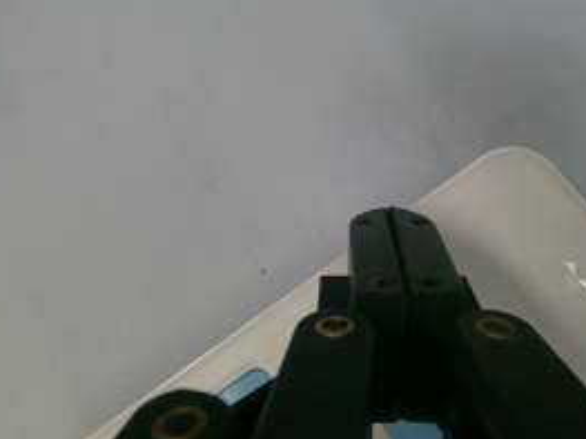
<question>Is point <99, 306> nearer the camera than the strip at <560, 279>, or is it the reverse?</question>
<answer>The strip at <560, 279></answer>
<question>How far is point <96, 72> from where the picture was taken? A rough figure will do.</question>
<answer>Around 19 cm</answer>
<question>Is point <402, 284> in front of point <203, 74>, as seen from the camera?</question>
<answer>Yes</answer>
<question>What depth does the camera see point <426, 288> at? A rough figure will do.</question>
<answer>Around 7 cm</answer>
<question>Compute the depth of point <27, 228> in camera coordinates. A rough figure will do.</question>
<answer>Around 18 cm</answer>
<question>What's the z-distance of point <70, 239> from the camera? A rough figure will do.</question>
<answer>Around 17 cm</answer>
